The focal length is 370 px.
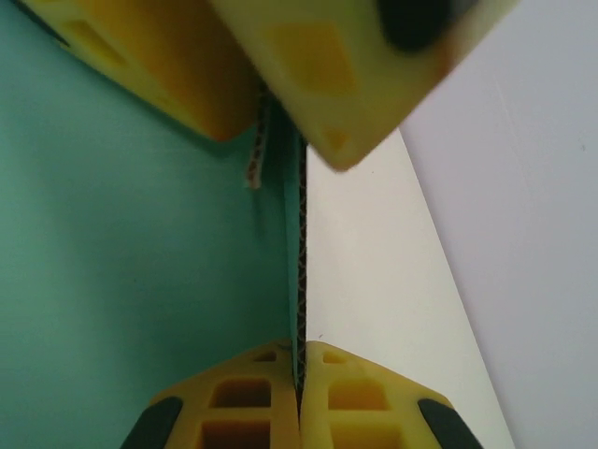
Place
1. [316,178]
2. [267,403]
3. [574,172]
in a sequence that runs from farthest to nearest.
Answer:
[574,172] > [316,178] > [267,403]

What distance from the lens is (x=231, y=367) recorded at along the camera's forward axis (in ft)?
0.249

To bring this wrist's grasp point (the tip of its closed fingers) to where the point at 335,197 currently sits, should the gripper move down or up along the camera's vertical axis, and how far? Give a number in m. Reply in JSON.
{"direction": "up", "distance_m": 0.059}

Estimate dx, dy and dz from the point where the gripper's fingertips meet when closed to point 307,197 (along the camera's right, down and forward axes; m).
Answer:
(0.005, -0.057, 0.205)

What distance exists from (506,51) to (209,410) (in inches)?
17.27

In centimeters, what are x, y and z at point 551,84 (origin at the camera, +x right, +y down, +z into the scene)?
(24.9, -13.8, 35.8)

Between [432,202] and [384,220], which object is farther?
[432,202]

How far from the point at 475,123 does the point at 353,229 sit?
0.207 meters

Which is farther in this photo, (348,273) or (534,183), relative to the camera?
(534,183)

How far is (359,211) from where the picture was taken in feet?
1.151

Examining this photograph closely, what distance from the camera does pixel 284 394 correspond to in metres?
0.066

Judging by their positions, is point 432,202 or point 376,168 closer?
point 376,168

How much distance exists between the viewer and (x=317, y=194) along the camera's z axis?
1.009ft

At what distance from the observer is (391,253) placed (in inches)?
14.93

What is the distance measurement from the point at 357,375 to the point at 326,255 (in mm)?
227

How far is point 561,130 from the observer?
14.40 inches

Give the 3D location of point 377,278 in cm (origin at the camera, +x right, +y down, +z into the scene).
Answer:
(7.3, 5.2, 34.9)

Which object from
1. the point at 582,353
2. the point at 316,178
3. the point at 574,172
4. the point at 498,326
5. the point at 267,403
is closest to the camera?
the point at 267,403

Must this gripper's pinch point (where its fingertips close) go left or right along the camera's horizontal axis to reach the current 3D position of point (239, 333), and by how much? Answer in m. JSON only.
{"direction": "left", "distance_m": 0.020}

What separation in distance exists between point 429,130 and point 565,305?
0.261 metres

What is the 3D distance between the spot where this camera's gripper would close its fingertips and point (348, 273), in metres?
0.228

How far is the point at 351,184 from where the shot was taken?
0.351m

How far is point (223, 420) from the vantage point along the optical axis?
59 millimetres

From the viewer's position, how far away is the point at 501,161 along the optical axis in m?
0.411

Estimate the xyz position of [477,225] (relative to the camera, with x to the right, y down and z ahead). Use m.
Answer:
(0.221, 0.002, 0.454)

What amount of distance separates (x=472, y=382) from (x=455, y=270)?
0.474 feet

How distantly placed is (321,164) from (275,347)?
0.251 m
